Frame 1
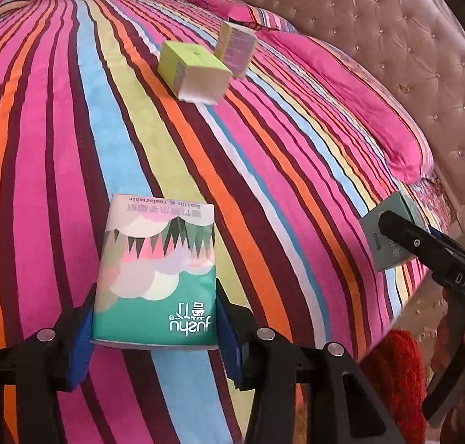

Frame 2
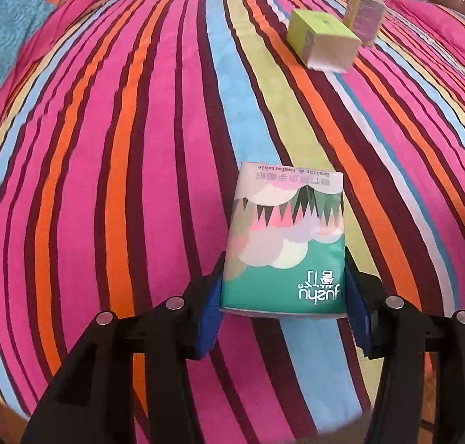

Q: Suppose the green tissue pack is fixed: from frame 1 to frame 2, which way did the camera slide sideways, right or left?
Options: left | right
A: left
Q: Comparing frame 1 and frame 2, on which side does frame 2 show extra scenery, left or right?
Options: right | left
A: left
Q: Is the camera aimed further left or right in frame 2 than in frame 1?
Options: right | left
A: left
